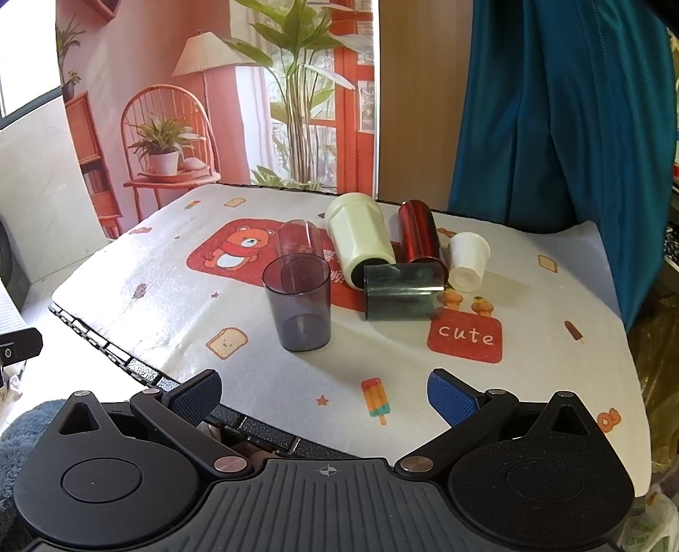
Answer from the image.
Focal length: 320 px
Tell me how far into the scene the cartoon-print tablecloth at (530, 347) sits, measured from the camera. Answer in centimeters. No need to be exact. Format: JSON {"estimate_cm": 36}
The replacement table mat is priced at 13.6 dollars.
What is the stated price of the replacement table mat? 13.6 dollars
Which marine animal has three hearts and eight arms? The octopus
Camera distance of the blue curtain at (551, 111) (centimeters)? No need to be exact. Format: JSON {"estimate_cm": 36}
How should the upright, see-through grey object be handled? It should be gripped gently around its sides and kept level to avoid tipping or cracking it.
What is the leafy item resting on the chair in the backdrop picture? It is a potted plant in a pale pot.
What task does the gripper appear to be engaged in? Sorting or stacking tabletop items
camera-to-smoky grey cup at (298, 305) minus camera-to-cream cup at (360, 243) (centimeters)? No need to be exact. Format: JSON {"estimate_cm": -9}
